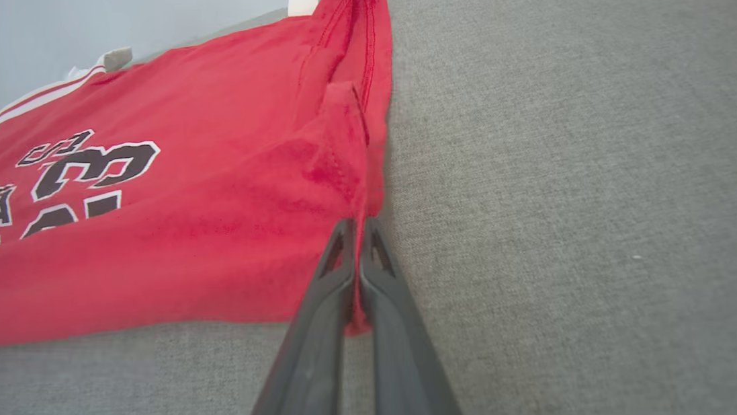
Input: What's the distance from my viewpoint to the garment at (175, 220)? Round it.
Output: 0.15 metres, roughly.
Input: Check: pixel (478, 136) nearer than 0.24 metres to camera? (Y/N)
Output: Y
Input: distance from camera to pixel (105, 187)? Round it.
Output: Depth: 0.18 metres.
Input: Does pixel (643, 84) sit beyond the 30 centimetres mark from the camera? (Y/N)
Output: N
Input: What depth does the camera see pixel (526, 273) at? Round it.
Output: 0.11 metres or so.
